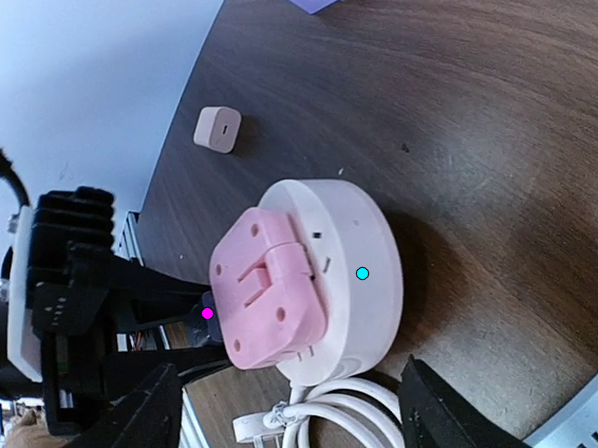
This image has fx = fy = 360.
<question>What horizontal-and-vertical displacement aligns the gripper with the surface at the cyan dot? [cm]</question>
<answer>Right: 3 cm; up: 1 cm.</answer>
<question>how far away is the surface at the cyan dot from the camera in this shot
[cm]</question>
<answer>13 cm.</answer>
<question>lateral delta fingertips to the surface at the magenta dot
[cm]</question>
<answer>Left: 4 cm.</answer>
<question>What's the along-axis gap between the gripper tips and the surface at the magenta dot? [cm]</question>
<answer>7 cm.</answer>
